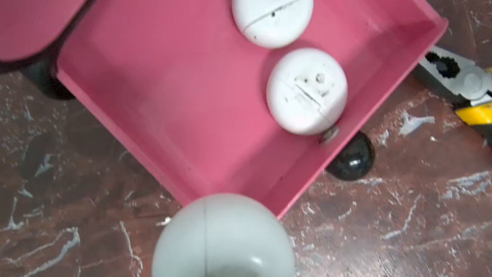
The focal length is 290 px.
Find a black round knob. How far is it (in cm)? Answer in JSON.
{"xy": [351, 165], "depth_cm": 16.6}
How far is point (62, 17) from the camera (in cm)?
13.0
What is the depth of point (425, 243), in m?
0.198
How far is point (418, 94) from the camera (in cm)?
20.1
